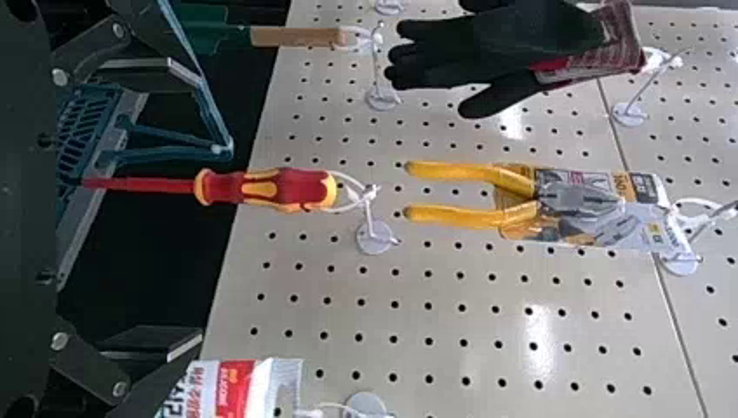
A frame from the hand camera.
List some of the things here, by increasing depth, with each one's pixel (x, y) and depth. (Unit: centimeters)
- red white sealant package: [251, 387]; 20.3 cm
- yellow handled pliers: [550, 197]; 27.6 cm
- black glove: [495, 46]; 33.6 cm
- wooden handled tool: [260, 35]; 36.4 cm
- white pegboard hook: [630, 114]; 43.5 cm
- white pegboard hook: [380, 98]; 43.7 cm

